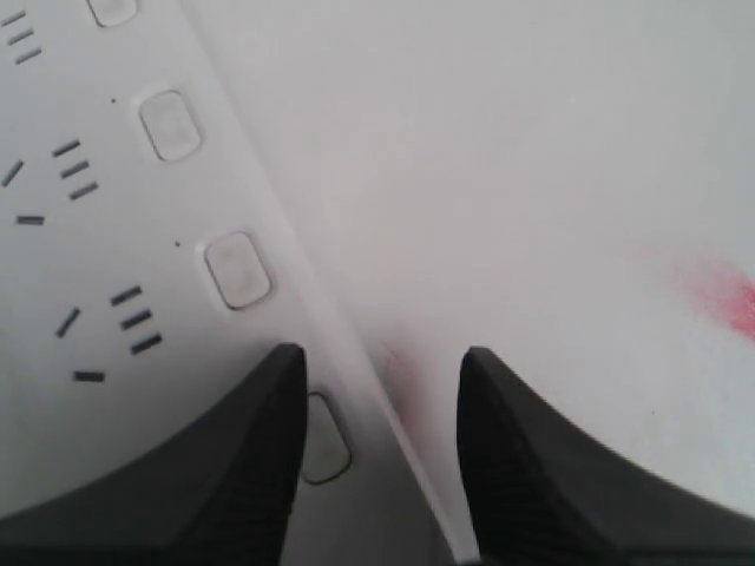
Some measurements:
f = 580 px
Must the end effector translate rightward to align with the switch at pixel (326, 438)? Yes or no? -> no
